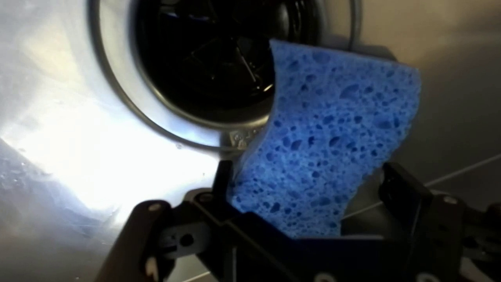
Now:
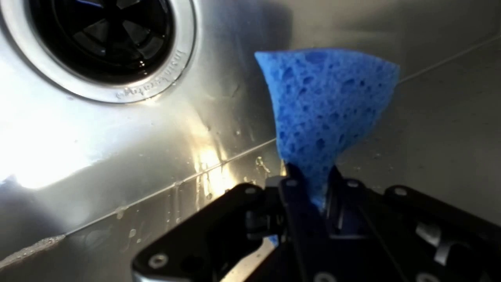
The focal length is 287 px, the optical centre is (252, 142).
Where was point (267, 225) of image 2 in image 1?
on the gripper
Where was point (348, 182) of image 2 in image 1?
on the gripper
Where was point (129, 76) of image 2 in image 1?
[245, 111]
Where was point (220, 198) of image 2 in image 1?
on the gripper
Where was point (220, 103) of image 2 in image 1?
hidden
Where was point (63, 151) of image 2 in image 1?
hidden
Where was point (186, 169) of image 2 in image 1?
hidden
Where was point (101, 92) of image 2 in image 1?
[215, 135]
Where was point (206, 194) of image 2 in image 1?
hidden
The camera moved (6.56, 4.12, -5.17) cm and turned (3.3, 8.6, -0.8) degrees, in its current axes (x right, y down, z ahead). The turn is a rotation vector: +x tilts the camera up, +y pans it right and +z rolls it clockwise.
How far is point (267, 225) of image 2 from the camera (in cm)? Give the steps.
Same point in image 1: it moves with the camera, so can't triangulate
Estimated depth ≈ 12.2 cm
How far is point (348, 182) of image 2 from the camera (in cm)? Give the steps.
Same point in image 1: it moves with the camera, so can't triangulate
Estimated depth ≈ 12.9 cm
